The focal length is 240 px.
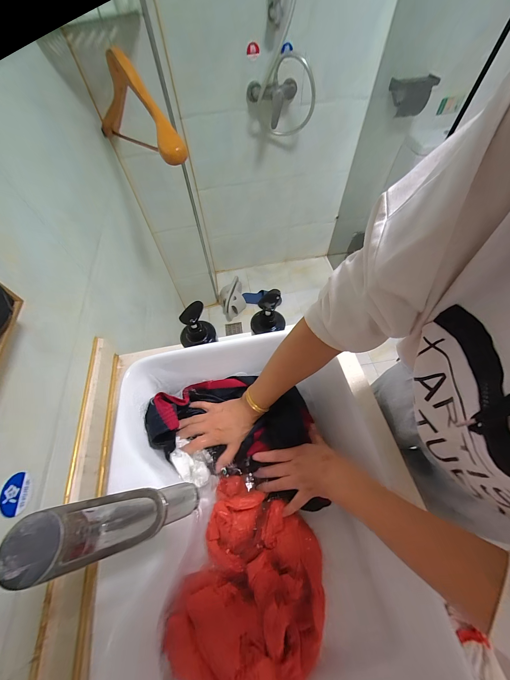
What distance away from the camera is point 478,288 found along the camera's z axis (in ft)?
0.575

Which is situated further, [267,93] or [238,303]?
[238,303]

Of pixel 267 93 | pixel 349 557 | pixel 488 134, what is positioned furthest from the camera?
pixel 267 93

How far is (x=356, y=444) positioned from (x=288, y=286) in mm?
1451

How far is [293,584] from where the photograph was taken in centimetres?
32.2

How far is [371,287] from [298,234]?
1.679m

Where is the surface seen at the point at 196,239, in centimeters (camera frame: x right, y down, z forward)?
(-29.2, -49.9, 120.4)

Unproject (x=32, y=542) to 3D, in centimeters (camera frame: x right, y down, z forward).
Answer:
(-15.8, 14.4, 17.3)

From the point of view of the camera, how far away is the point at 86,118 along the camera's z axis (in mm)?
664

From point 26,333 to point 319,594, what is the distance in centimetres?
55.7

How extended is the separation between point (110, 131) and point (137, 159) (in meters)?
0.102

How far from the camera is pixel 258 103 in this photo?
103.1cm

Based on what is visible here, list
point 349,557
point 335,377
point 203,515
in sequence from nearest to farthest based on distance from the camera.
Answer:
1. point 349,557
2. point 203,515
3. point 335,377

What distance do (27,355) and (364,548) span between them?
0.568 m

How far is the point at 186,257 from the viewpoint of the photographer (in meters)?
1.253

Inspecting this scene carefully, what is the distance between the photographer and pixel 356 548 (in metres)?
0.340

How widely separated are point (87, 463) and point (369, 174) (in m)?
1.828

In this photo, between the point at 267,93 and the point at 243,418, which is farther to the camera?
the point at 267,93

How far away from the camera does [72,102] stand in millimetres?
609

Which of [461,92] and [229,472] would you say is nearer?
[229,472]

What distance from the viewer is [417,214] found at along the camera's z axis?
0.576ft

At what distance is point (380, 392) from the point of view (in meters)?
0.532

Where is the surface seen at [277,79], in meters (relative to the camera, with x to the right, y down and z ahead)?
(0.092, -1.074, 0.999)
